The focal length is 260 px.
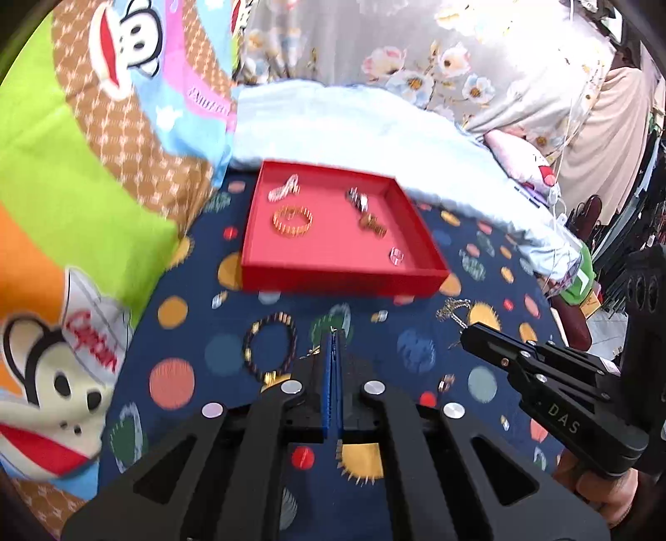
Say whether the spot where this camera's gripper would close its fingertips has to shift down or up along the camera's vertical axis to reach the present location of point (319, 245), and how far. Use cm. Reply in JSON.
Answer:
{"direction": "up", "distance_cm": 6.9}

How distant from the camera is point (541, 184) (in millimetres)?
842

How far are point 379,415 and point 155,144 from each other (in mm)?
428

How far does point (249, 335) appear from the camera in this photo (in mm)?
240

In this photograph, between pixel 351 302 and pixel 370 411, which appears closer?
pixel 370 411

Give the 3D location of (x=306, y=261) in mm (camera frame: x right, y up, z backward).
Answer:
(-34, 12, -325)

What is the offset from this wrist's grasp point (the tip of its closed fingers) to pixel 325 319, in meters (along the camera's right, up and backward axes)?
(-0.008, -0.018, -0.143)

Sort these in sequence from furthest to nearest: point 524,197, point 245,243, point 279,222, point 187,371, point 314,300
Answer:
point 524,197 → point 279,222 → point 314,300 → point 245,243 → point 187,371

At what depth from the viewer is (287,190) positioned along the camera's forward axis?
0.41m

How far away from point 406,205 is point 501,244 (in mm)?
289

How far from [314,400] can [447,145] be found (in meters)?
1.03

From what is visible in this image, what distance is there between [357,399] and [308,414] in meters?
0.02

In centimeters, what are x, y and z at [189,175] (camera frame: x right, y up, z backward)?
(-21.8, 14.4, -32.6)

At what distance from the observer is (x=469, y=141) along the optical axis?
39.94 inches

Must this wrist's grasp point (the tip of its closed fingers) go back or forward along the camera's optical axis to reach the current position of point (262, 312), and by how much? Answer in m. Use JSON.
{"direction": "forward", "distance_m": 0.132}

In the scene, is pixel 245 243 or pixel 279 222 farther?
pixel 279 222

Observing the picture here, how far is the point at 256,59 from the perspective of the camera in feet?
2.65

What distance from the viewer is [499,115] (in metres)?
0.91

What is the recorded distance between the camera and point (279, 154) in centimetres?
42.7

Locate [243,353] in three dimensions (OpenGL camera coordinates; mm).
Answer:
(-86, -80, -227)

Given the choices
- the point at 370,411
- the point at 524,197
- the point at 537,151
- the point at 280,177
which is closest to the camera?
the point at 370,411

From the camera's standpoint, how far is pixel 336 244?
0.36 meters

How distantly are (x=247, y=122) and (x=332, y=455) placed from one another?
0.64 m

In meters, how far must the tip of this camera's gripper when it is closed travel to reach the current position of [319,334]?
0.13

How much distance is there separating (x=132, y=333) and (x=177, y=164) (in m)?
0.27

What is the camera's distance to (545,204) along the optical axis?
87.9cm

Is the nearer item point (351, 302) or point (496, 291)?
point (351, 302)
